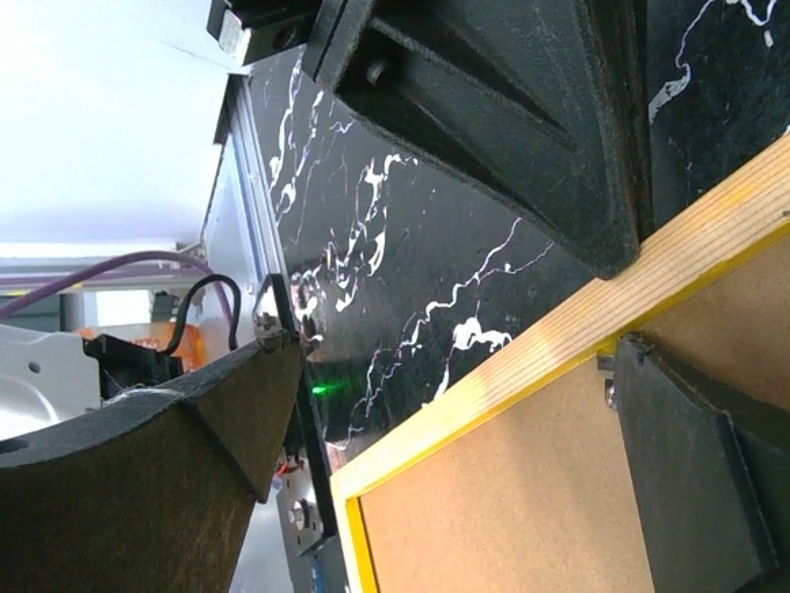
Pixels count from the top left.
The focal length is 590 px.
To center on the brown backing board near (507, 517), the arm must translate right.
